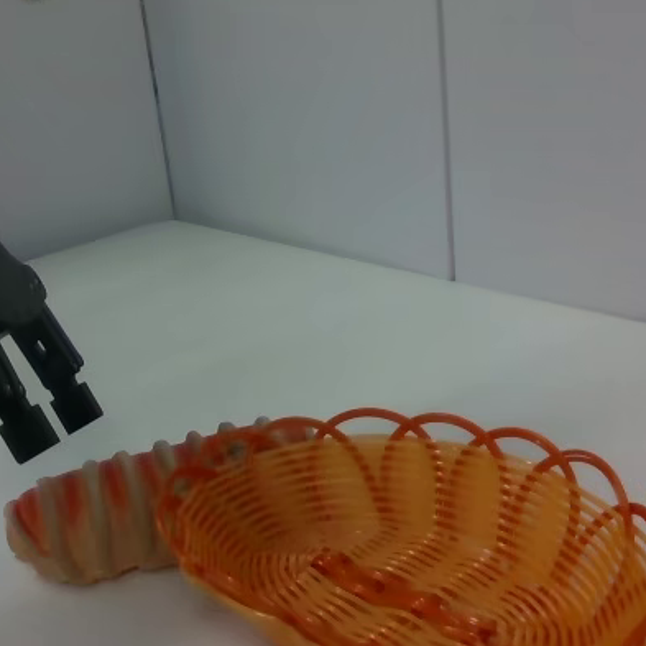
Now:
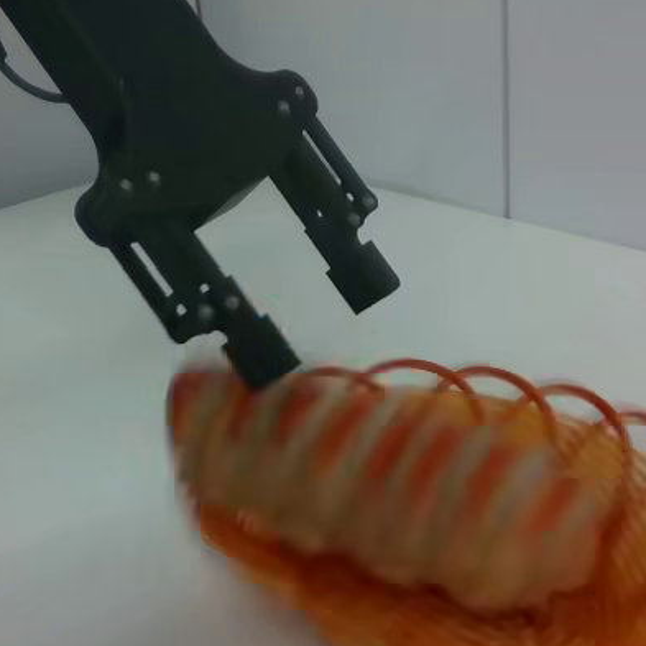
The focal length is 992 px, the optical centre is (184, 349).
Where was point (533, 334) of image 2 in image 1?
[480, 387]
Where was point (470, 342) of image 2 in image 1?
[422, 396]
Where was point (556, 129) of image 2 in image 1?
[493, 197]
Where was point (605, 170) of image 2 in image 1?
[540, 234]
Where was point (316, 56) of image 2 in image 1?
[267, 132]
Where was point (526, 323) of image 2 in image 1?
[473, 377]
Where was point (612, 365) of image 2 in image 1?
[554, 414]
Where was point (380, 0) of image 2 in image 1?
[326, 81]
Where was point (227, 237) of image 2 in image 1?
[187, 303]
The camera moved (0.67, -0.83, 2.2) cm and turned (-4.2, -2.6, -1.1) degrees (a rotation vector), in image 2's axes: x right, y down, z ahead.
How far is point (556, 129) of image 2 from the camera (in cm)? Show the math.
Same point in image 1: (493, 197)
Lens distortion: small
With the camera's turn undone = (493, 197) rotated by (4.2, 2.6, 1.1) degrees = (552, 125)
Shift in x = 552 - 556 = -4 px, too small to triangulate
Depth ≈ 61.6 cm
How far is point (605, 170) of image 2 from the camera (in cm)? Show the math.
Same point in image 1: (540, 234)
Lens distortion: small
With the camera's turn undone = (540, 234) rotated by (4.2, 2.6, 1.1) degrees = (599, 164)
Shift in x = 599 - 605 = -6 px, too small to triangulate
Depth ≈ 59.5 cm
